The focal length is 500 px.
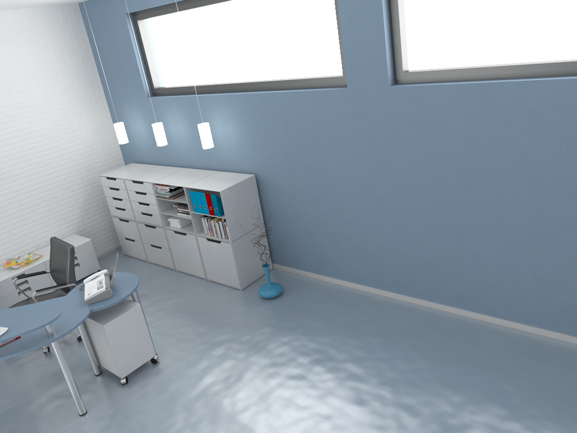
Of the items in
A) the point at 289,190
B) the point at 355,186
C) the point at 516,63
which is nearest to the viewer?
the point at 516,63

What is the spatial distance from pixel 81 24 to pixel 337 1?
377 centimetres

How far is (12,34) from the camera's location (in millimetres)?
5694

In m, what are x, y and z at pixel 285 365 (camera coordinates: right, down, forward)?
(-0.03, 1.23, 4.14)

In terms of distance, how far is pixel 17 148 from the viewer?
19.3 ft

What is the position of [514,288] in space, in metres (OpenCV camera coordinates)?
(1.81, 0.58, 4.00)

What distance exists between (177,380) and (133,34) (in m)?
3.98

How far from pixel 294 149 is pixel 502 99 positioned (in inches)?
79.2

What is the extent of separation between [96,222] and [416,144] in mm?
4594

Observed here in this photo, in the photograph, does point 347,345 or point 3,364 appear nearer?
point 347,345

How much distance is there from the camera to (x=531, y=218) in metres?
3.69

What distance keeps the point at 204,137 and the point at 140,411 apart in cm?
270

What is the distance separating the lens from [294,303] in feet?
16.4

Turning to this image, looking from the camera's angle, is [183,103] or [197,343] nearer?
[197,343]

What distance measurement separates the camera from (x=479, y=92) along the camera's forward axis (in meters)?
3.58

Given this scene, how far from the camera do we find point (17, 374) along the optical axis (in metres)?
4.63

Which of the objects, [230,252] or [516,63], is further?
[230,252]

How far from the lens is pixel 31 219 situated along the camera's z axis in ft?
20.0

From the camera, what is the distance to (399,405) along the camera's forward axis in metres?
3.54

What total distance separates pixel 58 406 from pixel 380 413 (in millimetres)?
2610

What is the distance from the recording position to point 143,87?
6.04 meters

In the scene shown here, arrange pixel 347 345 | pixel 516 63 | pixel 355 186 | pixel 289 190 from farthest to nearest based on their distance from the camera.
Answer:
pixel 289 190
pixel 355 186
pixel 347 345
pixel 516 63

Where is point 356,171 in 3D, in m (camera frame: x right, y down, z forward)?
(0.62, -0.41, 4.53)
